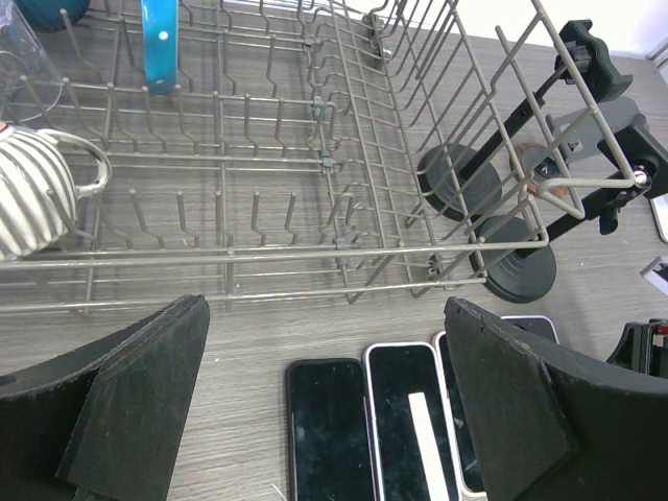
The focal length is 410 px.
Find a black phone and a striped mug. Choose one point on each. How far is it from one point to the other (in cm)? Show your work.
Black phone: at (329, 428), depth ≈ 35.4 cm
Striped mug: at (31, 189), depth ≈ 26.2 cm
Difference in the image plane ≈ 27.2 cm
Depth difference = 35.4 − 26.2 = 9.2 cm
Distance = √(difference in the image plane² + depth difference²) = √(27.2² + 9.2²) = 28.7 cm
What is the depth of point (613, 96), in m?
0.340
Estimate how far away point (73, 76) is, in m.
0.433
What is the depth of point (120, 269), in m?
0.372
